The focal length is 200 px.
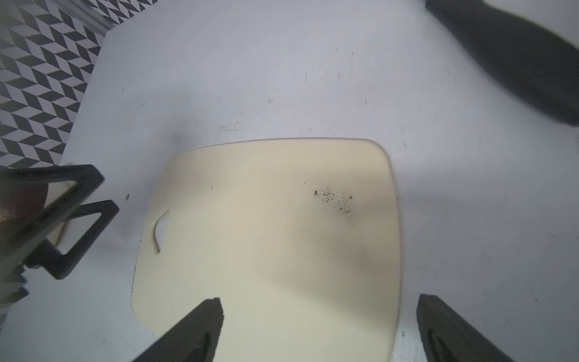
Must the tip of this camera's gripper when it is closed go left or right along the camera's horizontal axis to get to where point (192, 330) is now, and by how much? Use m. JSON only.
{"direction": "left", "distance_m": 0.042}

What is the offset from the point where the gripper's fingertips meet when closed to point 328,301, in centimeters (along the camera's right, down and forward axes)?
(2.0, 2.4, 4.3)

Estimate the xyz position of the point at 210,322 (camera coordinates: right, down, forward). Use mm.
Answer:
(-35, 56, 87)

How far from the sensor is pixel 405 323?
0.119 m

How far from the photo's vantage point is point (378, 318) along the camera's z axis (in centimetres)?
12.3

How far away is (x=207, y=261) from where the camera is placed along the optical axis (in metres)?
0.192

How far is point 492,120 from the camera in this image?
0.124 metres

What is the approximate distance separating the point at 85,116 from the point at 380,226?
2.024ft

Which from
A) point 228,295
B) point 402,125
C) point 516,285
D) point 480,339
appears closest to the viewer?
point 480,339

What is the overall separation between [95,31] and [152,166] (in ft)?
1.756

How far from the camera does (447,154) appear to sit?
130 millimetres

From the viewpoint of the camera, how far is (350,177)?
5.98 inches

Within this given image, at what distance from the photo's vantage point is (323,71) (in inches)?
7.32

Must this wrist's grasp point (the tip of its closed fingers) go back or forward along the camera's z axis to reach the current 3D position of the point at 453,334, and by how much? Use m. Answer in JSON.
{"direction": "back", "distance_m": 0.024}

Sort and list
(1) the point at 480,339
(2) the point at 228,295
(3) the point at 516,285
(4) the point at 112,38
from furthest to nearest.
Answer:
(4) the point at 112,38 > (2) the point at 228,295 > (3) the point at 516,285 > (1) the point at 480,339

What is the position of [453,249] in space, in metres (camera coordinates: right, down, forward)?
(0.094, 0.036, 0.118)

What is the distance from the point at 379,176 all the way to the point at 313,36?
148mm

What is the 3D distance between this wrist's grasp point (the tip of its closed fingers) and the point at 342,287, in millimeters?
52

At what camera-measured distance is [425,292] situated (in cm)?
11.8

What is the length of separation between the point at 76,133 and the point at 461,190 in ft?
2.207

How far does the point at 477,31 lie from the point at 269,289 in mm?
223

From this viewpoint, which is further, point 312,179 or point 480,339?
point 312,179

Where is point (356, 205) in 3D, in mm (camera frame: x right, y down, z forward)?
(46, 15, 145)

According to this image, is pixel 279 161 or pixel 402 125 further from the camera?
pixel 279 161

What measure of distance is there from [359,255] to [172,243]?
0.638 feet

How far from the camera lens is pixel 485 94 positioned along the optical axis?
12.9 cm

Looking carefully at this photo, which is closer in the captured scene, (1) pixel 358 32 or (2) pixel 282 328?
(2) pixel 282 328
